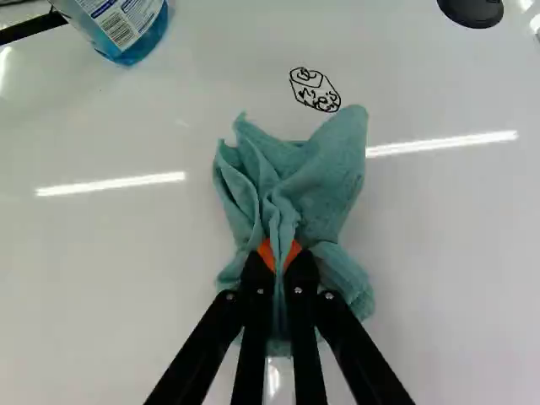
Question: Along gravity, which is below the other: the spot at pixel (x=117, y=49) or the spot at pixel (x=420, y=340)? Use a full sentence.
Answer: The one that's lower is the spot at pixel (x=420, y=340).

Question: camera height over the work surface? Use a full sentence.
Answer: The lens's height over the work surface is 22.0 cm.

